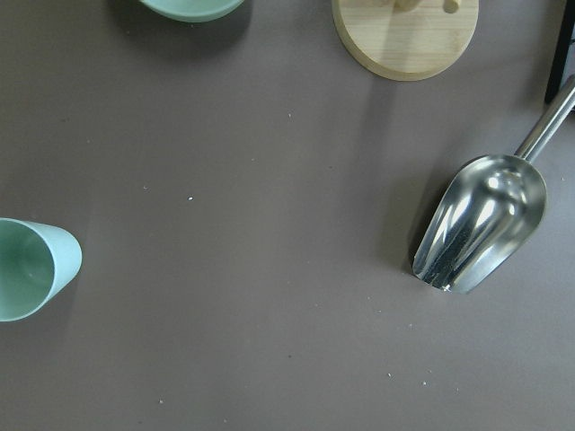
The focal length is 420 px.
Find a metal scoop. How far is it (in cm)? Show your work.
Location: (490, 210)
Endpoints: (478, 158), (540, 220)
Apparent size = √((540 - 478)² + (220 - 158)²) = 88 px
Actual size ≈ 8.8 cm
Depth = focal length × actual size / apparent size = 420 × 8.8 / 88 = 42.0 cm
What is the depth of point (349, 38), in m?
0.404
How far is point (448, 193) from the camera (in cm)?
39.2
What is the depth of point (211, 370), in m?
0.407
